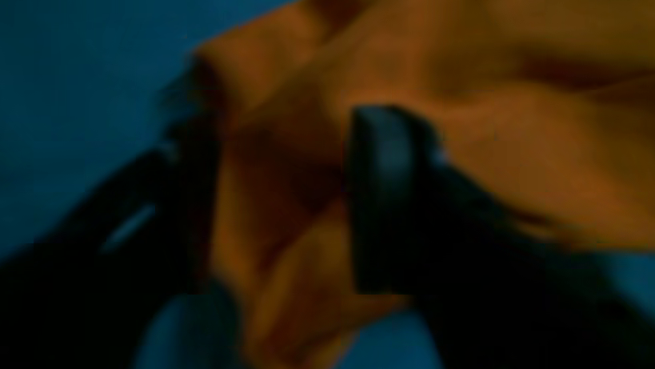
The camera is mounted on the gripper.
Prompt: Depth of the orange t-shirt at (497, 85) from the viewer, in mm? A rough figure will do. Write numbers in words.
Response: two hundred three millimetres

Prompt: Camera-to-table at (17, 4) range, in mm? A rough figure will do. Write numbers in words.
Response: two hundred seventeen millimetres

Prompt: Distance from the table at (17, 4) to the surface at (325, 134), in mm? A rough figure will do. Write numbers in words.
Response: one hundred eighty-two millimetres

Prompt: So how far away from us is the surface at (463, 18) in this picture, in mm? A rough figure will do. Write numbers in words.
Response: one hundred ninety-eight millimetres

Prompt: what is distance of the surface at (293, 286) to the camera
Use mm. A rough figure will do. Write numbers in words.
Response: one hundred eighty-five millimetres

